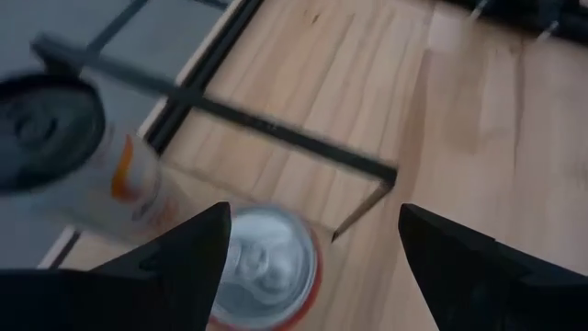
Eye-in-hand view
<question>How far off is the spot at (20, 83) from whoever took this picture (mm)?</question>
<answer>That's 119 mm.</answer>
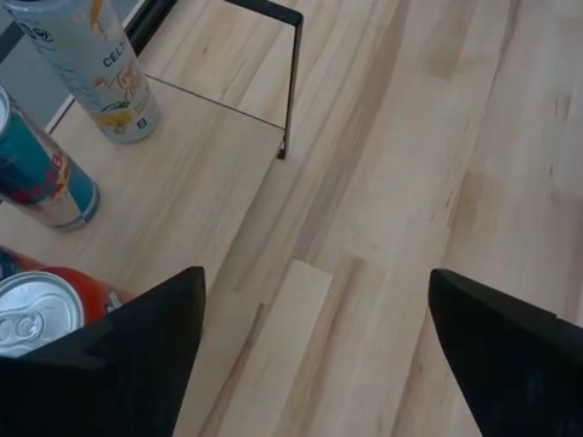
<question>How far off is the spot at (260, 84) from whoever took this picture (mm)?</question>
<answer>That's 443 mm.</answer>
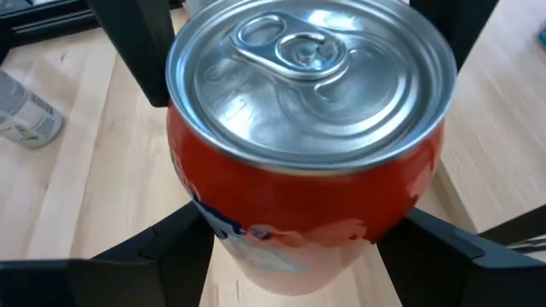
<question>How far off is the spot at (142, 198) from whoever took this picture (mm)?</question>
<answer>That's 273 mm.</answer>
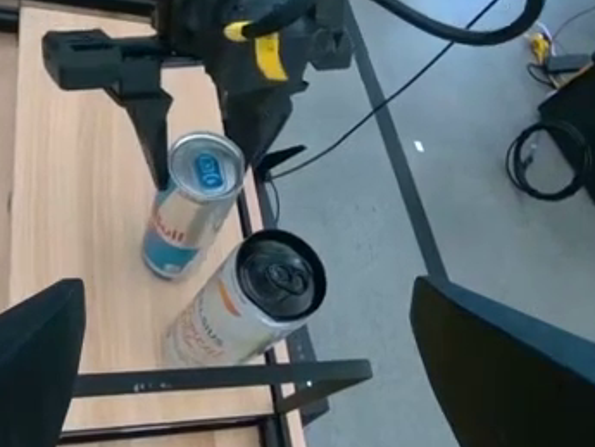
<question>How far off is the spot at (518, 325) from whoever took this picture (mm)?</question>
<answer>That's 89 mm.</answer>
